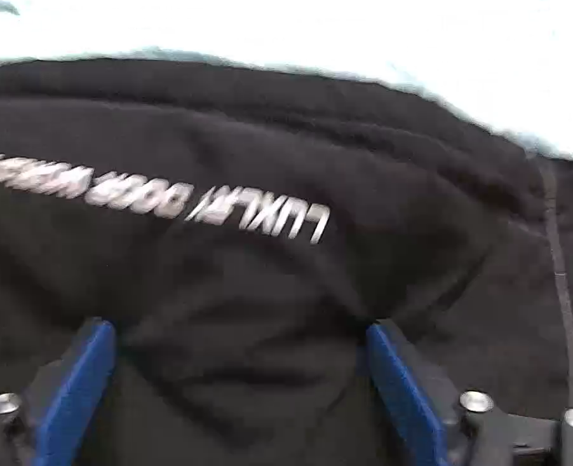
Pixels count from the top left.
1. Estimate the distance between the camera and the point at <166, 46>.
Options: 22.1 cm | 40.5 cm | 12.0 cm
22.1 cm
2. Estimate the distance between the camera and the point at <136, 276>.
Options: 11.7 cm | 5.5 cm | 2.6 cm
11.7 cm
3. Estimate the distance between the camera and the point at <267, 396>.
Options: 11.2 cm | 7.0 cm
11.2 cm
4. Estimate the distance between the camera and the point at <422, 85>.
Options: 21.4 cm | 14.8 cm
21.4 cm
